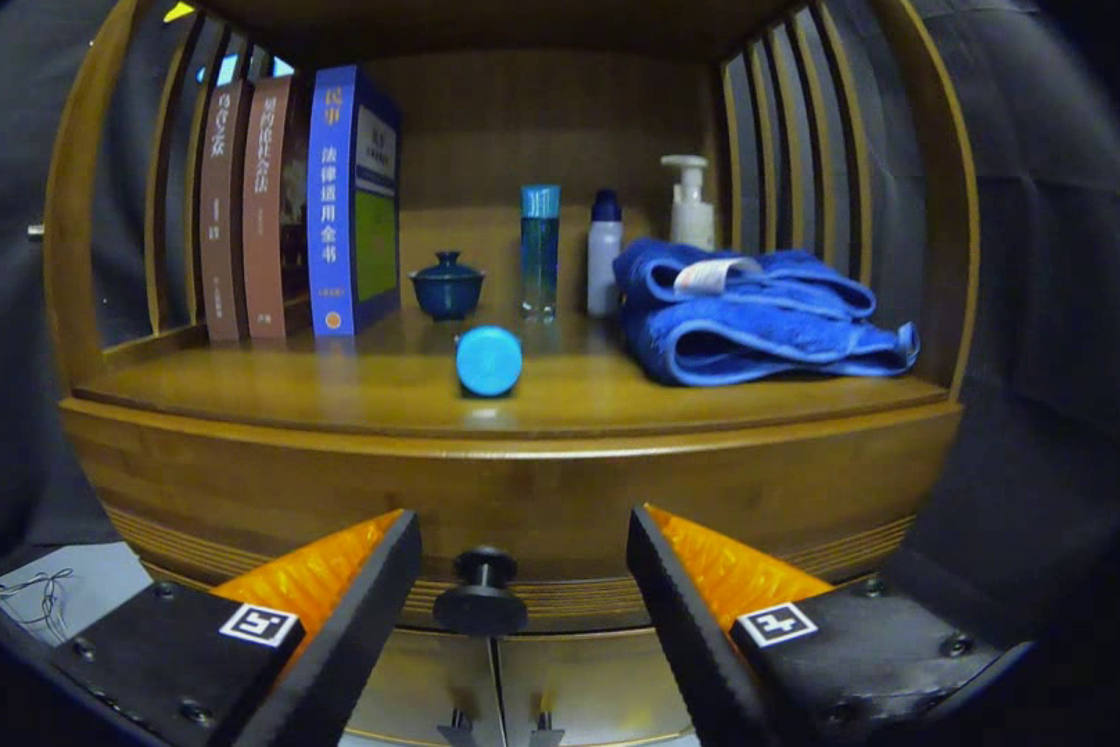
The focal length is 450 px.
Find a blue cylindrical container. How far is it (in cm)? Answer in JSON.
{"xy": [488, 361], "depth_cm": 21.6}
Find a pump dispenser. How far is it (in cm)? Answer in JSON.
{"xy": [692, 203], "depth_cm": 40.6}
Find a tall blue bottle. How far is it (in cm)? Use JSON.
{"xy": [539, 248], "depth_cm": 41.4}
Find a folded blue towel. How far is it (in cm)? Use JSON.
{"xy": [751, 315], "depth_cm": 22.1}
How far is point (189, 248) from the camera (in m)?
0.305
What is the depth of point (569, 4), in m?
0.335
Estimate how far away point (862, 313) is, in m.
0.236
